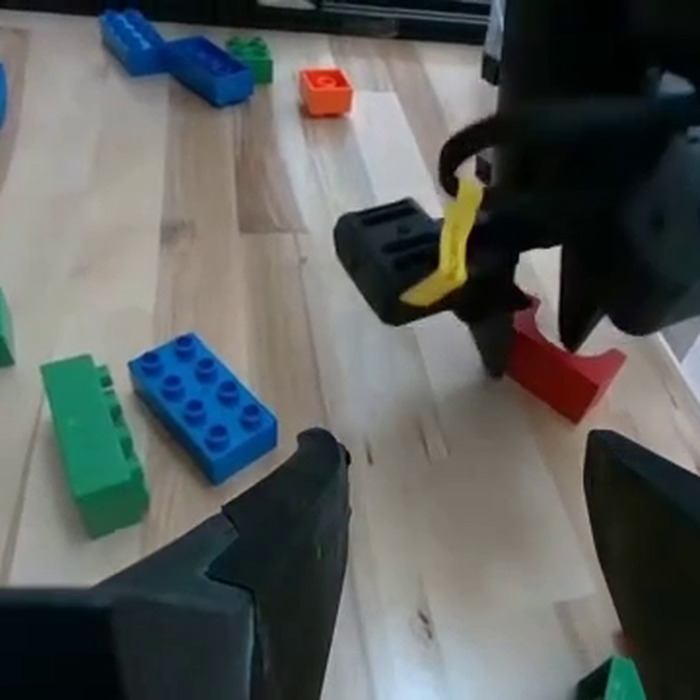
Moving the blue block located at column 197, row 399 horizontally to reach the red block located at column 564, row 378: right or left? Right.
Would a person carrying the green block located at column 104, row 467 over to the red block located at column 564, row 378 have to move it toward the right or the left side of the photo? Right.
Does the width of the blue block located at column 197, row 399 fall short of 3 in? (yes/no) Yes.
